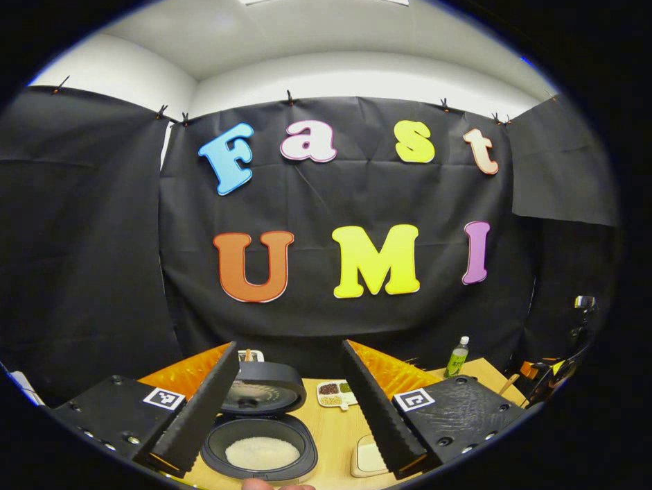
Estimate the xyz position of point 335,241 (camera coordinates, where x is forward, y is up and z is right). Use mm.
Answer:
(805, 16, 33)

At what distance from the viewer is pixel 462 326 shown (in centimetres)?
73.3

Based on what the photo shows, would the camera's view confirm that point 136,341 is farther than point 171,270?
No

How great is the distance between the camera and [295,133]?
2.663ft

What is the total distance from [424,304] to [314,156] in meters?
0.776

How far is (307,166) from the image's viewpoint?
0.814 m

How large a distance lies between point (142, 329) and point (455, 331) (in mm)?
1263

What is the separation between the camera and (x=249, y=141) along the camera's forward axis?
0.819 m

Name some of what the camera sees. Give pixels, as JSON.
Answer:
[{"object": "rice cooker", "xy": [260, 441]}, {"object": "desk", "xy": [334, 427]}]

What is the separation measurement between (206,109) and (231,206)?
68.0 cm

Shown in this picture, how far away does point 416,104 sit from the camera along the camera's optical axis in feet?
2.590

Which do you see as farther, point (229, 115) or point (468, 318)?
point (229, 115)

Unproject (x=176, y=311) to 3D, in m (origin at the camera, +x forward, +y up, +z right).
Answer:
(0.754, -0.327, -0.637)

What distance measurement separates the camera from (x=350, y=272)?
799mm

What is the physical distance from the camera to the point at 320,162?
81.2cm

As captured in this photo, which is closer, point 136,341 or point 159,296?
point 136,341

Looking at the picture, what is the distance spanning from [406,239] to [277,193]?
0.527m

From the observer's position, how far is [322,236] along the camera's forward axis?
31.72 inches
